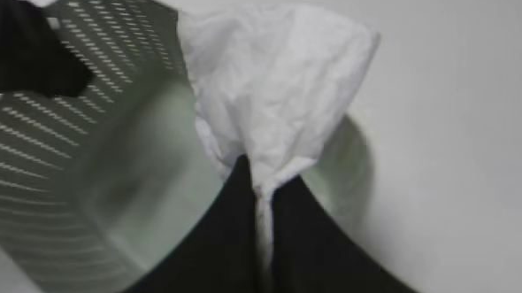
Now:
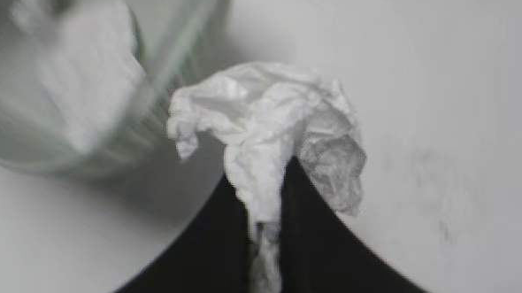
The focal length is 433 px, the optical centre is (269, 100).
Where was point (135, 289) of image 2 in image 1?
on the gripper
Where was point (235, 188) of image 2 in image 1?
on the gripper
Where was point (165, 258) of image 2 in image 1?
on the gripper
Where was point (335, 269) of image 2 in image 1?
on the gripper
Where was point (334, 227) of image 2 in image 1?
on the gripper
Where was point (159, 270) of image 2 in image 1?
on the gripper
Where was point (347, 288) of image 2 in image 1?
on the gripper
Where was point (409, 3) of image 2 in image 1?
out of view
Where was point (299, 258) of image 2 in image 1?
on the gripper
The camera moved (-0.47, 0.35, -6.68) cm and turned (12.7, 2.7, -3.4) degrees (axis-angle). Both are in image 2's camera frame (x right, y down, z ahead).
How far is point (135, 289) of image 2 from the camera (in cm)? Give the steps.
In image 1: it moves with the camera, so can't triangulate
Estimated depth ≈ 6.4 cm
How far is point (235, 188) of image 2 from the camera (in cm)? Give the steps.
In image 1: it moves with the camera, so can't triangulate
Estimated depth ≈ 9.8 cm
